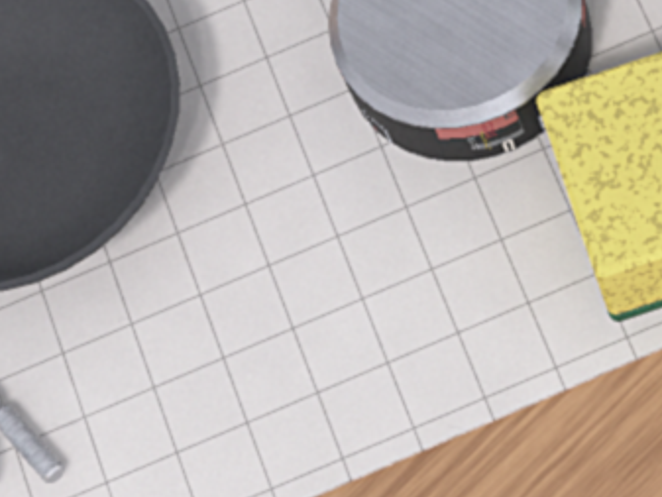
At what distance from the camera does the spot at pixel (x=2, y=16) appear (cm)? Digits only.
95.8

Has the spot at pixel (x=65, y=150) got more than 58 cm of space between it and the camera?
yes

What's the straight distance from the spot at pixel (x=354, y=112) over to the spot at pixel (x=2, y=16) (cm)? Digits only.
13.1

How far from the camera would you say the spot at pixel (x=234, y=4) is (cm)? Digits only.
95.4

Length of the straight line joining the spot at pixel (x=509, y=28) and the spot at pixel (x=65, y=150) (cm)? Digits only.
16.3

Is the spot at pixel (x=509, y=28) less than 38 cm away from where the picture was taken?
no

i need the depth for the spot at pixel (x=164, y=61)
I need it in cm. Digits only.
92.0

